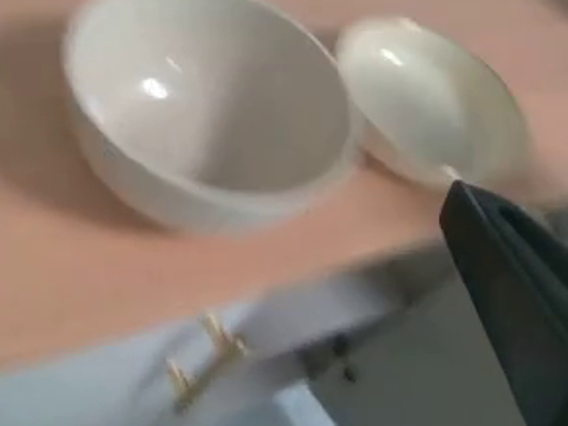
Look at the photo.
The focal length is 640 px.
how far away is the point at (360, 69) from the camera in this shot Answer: 42.3 centimetres.
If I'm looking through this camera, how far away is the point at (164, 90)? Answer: 32.4 centimetres.
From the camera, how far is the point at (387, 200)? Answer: 36.3 centimetres.
